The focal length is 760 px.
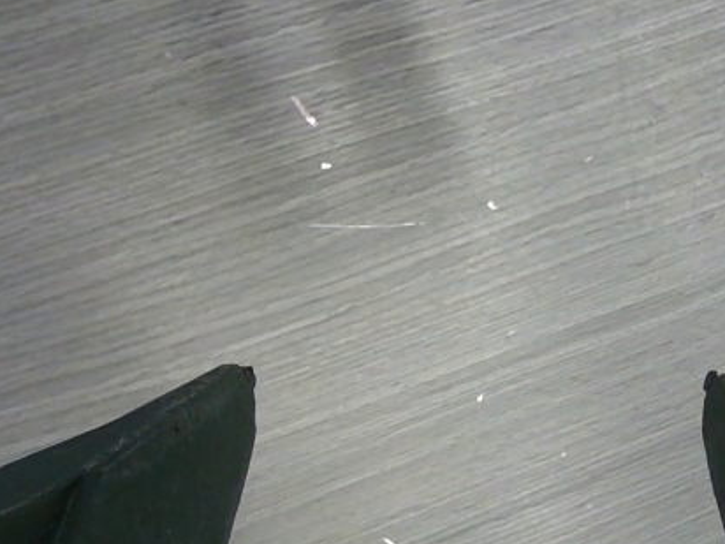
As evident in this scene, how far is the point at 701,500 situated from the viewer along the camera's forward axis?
1.005 feet

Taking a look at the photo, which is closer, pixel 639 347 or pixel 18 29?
pixel 18 29

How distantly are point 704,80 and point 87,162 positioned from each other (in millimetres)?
197

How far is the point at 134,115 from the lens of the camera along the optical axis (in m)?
0.232

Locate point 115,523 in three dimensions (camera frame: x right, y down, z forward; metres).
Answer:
(-0.030, 0.031, 0.099)

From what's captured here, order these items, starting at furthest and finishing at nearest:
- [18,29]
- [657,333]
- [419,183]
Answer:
[657,333], [419,183], [18,29]

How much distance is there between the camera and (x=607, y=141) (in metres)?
0.248

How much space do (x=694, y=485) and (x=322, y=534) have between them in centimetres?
15.5

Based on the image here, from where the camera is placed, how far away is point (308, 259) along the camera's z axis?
0.827ft

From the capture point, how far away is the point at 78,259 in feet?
0.802

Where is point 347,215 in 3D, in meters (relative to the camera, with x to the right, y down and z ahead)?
(-0.004, -0.018, 0.248)

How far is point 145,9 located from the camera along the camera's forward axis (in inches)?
8.75

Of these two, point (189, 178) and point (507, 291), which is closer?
point (189, 178)

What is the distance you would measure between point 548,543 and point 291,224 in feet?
0.559

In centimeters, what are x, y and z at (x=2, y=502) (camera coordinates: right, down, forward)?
(-3.8, 2.5, 8.7)

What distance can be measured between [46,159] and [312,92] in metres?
0.077

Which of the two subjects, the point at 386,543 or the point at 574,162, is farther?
the point at 386,543

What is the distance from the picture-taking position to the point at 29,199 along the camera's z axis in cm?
23.7

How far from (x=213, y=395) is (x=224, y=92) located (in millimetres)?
124

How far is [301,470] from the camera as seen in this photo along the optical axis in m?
0.279

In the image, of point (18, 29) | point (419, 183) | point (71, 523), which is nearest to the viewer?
point (71, 523)

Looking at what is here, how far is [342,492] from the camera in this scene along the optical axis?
0.284 metres

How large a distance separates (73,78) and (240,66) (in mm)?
45
